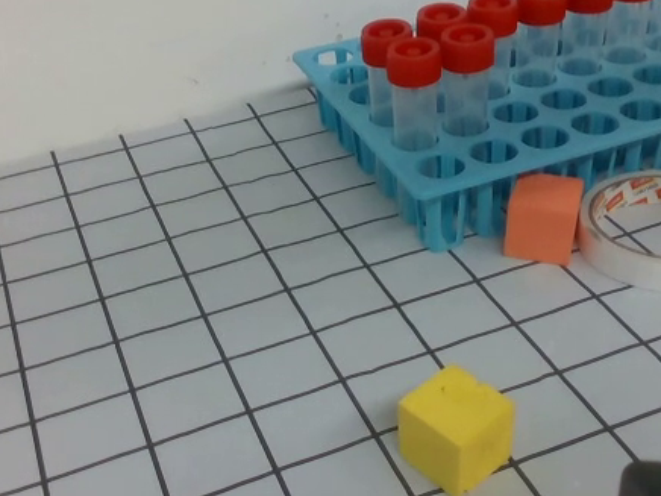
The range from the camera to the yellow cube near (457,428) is 37.0 cm.
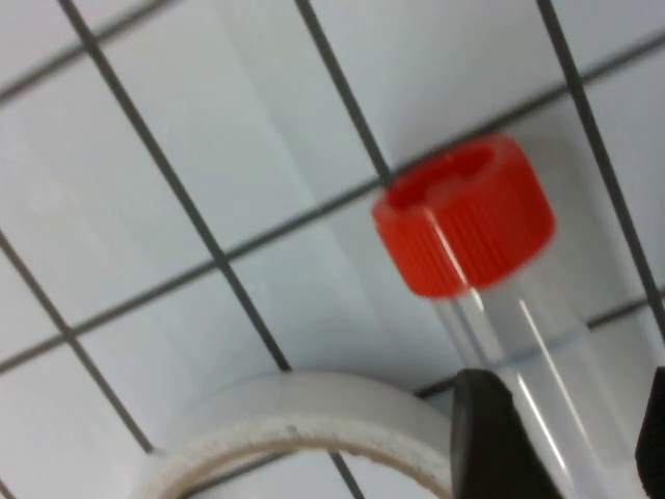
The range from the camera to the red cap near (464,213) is 10.7 cm.
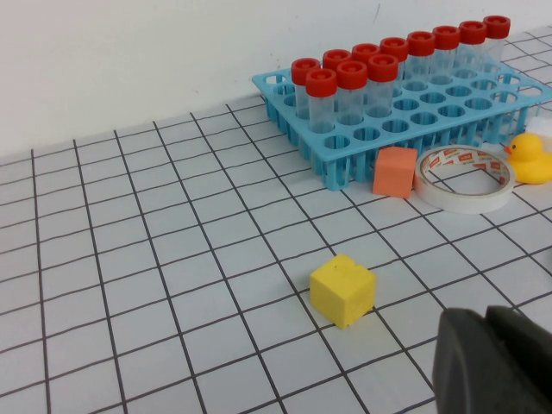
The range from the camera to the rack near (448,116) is 56.1 cm.
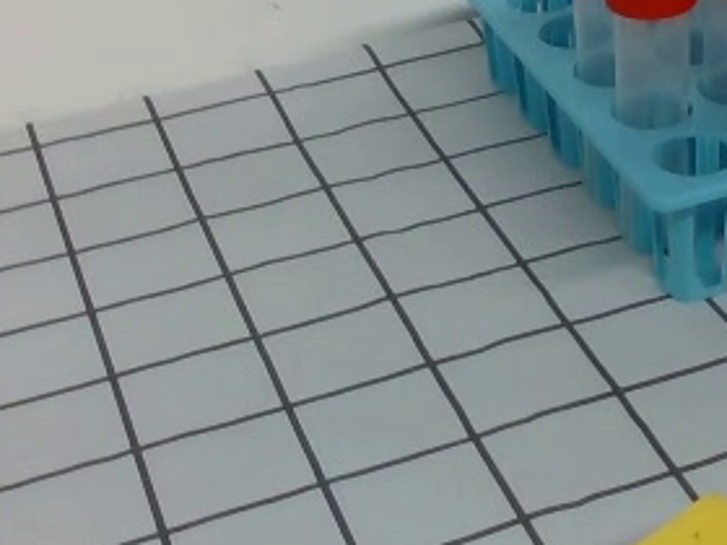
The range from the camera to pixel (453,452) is 47.1 cm.
